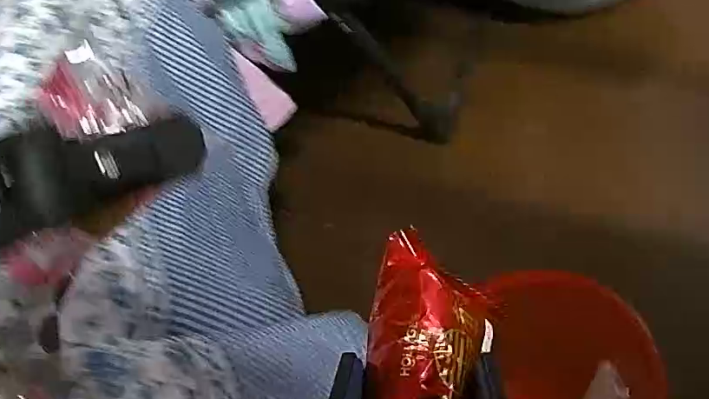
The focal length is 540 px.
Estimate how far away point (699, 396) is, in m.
0.52
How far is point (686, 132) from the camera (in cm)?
65.7
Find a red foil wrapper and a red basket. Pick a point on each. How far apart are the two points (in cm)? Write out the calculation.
Red foil wrapper: at (423, 366), depth ≈ 11.2 cm
Red basket: at (579, 366), depth ≈ 50.6 cm
Gap across the image ≈ 18.7 cm
Depth gap = 50.6 − 11.2 = 39.4 cm
Total distance = √(gap across the image² + depth gap²) = √(18.7² + 39.4²) = 43.6 cm
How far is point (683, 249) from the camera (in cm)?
59.5
